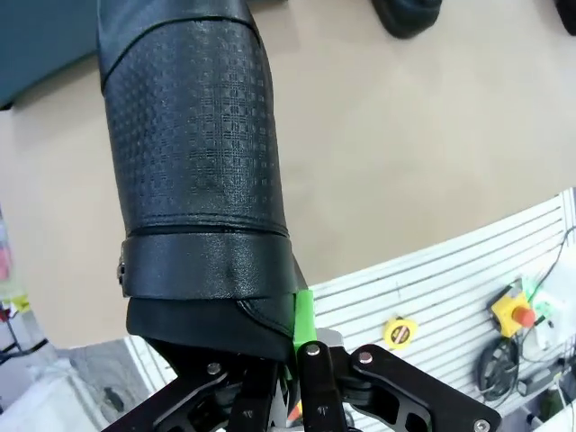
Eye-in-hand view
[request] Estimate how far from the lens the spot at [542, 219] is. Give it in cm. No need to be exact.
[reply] I'd estimate 59cm.
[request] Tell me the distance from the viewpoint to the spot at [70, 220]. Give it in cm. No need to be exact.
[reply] It's 39cm away.
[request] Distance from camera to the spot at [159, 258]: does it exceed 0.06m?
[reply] Yes.
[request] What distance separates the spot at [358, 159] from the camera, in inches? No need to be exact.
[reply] Looks like 16in.
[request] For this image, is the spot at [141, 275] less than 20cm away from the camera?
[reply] Yes.
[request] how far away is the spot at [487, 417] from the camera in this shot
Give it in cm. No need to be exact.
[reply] About 7cm from the camera.
